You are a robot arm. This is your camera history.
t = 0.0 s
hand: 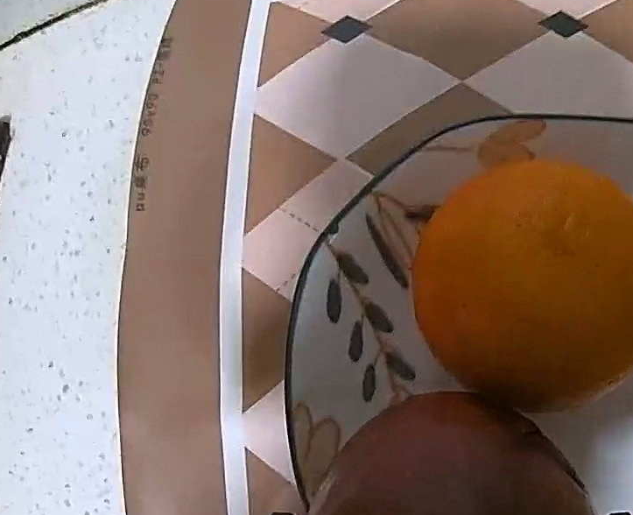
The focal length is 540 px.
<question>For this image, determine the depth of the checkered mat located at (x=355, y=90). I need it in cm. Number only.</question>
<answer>19.1</answer>
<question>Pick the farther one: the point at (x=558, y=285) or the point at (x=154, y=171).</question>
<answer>point at (x=154, y=171)</answer>
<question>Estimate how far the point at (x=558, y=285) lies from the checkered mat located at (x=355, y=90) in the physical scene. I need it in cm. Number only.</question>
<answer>11.6</answer>
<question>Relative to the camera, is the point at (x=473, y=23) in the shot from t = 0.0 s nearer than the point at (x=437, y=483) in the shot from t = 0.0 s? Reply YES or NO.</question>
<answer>NO</answer>
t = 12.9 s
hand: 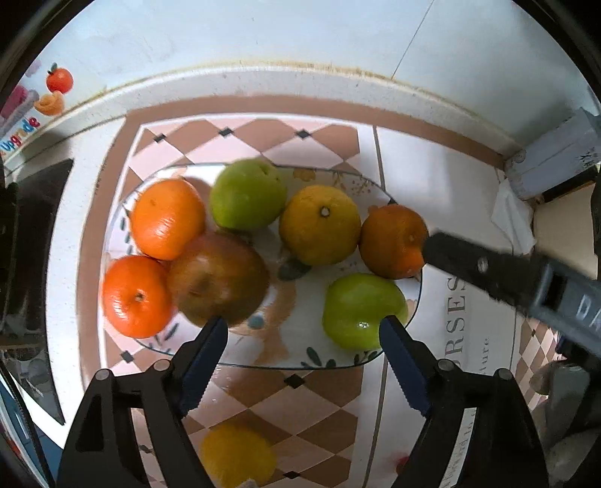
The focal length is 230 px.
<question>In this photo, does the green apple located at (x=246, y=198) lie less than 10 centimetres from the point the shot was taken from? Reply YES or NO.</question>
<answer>NO</answer>
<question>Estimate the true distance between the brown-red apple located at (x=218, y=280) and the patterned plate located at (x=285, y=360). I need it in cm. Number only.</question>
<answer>7.6</answer>
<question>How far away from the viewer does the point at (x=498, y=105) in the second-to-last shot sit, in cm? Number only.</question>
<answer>17.7</answer>
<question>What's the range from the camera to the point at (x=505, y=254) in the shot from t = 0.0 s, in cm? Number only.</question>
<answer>10.9</answer>
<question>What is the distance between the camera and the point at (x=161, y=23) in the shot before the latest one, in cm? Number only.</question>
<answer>22.6</answer>
